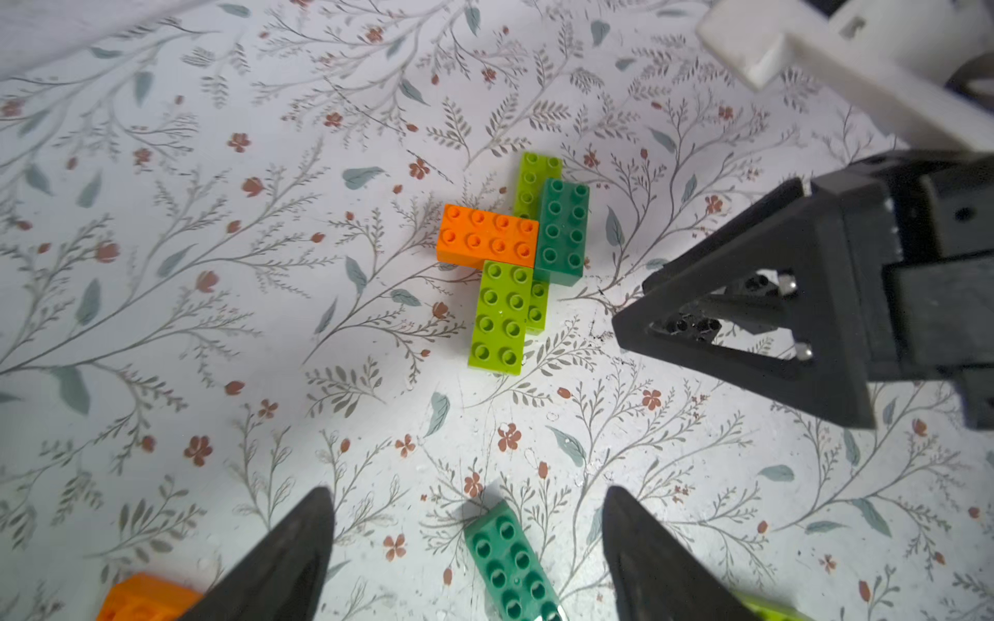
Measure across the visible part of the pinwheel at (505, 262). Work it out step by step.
Actual size ~ 9.6 cm
Edges: (438, 260), (585, 266)
Apparent size = sqrt((585 - 438)**2 + (266 - 260)**2) = 147 px
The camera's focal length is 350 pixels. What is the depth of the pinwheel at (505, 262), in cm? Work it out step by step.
Depth = focal length * actual size / apparent size = 350 * 9.6 / 147 = 22.9 cm
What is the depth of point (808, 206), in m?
0.099
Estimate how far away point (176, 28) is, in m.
0.299
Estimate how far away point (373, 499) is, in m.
0.220
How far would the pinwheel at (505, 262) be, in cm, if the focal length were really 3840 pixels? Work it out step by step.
Depth = focal length * actual size / apparent size = 3840 * 9.6 / 147 = 250.8 cm
